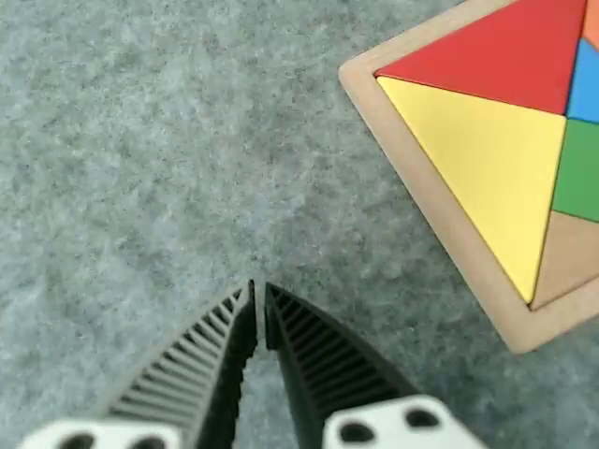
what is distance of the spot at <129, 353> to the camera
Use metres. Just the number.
0.147

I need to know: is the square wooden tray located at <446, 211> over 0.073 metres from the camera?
yes

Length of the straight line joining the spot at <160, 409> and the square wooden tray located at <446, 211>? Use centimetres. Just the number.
10.8

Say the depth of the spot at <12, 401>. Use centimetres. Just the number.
14.7

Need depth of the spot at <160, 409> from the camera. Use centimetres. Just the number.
7.7

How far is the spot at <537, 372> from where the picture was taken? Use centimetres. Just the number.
13.6

